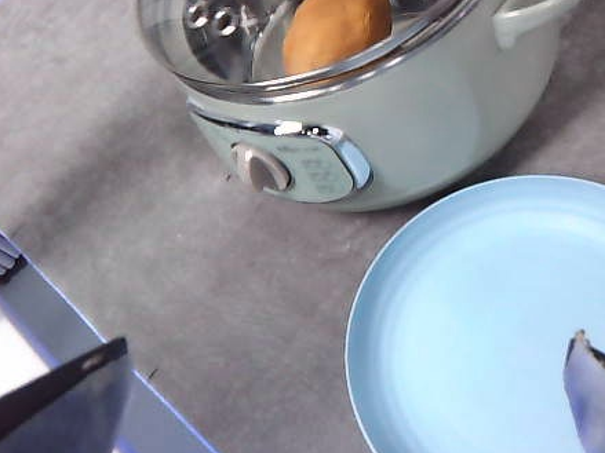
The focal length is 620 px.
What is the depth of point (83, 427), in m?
0.108
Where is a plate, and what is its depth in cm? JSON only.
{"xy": [473, 299], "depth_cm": 37.3}
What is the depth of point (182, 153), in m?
0.524
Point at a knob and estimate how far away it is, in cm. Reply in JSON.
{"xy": [262, 171], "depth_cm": 36.5}
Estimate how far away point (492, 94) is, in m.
0.349
